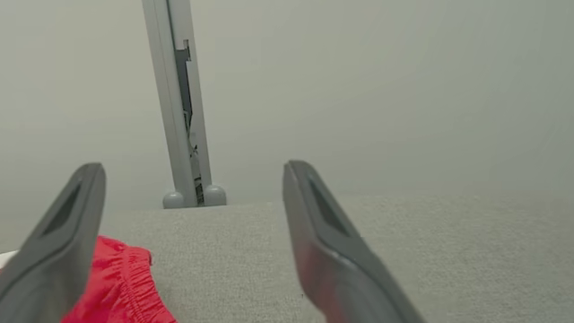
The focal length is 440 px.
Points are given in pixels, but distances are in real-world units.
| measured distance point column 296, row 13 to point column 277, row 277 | 0.430 meters. |
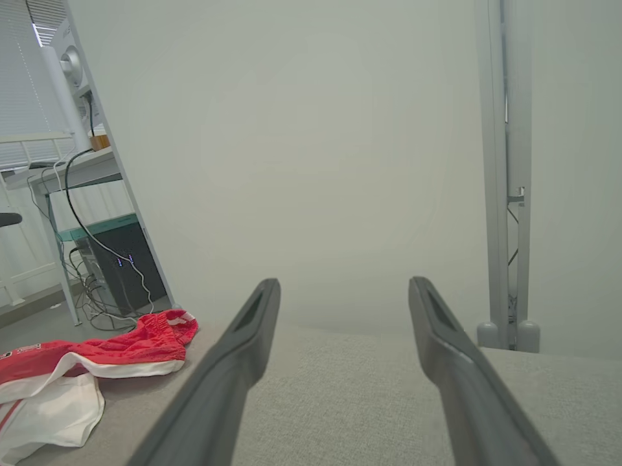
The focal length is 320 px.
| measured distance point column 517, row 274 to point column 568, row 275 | 0.079 meters. |
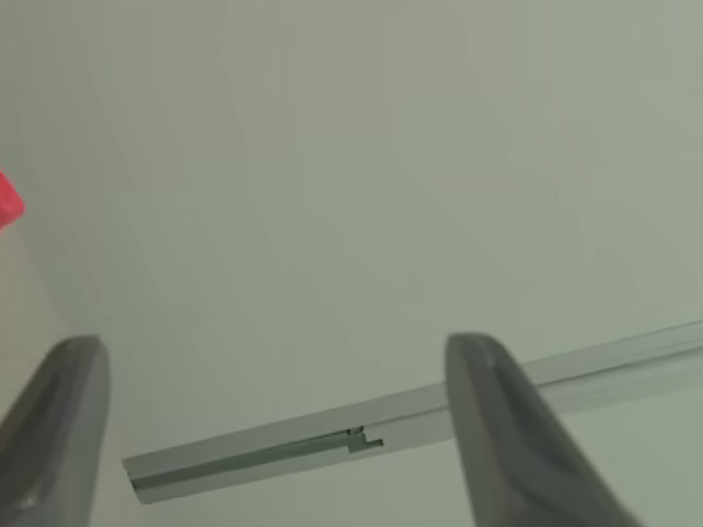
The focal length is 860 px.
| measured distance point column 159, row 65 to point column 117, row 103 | 0.047 meters. |
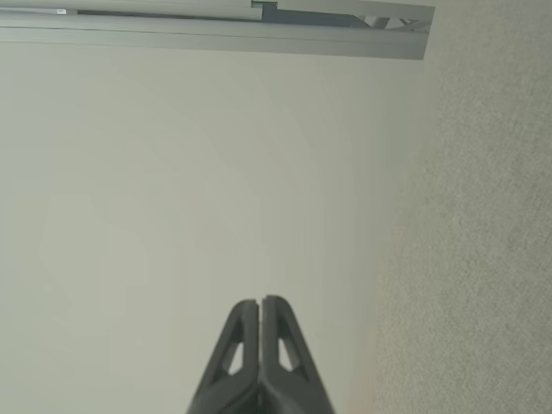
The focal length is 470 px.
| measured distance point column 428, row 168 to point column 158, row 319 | 0.685 meters. |
